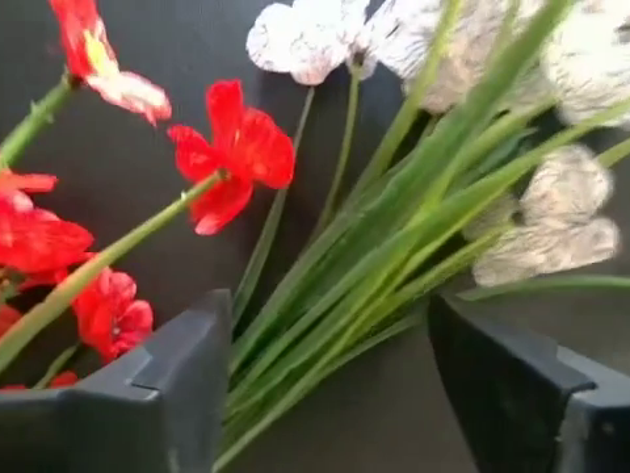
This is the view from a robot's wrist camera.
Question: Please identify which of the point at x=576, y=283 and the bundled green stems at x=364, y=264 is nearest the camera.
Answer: The bundled green stems at x=364, y=264 is nearer.

